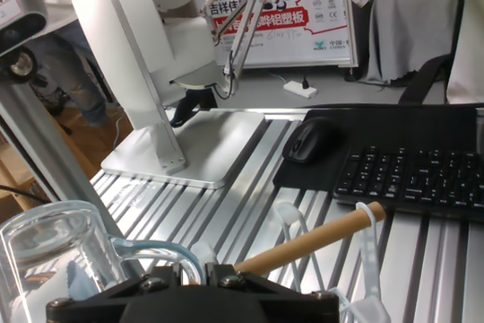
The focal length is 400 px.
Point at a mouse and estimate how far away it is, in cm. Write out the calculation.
Position in the image: (315, 135)
Endpoints: (291, 161), (331, 120)
Size in the image = √((331 - 291)² + (161 - 120)²) = 57 px
Physical size ≈ 9.5 cm
Distance = focal length × physical size / size in the image = 400 × 9.5 / 57 = 66.7 cm
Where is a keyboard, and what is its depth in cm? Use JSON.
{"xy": [417, 180], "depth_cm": 51.2}
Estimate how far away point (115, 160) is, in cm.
79.6
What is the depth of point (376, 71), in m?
2.203
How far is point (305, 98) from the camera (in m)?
2.324
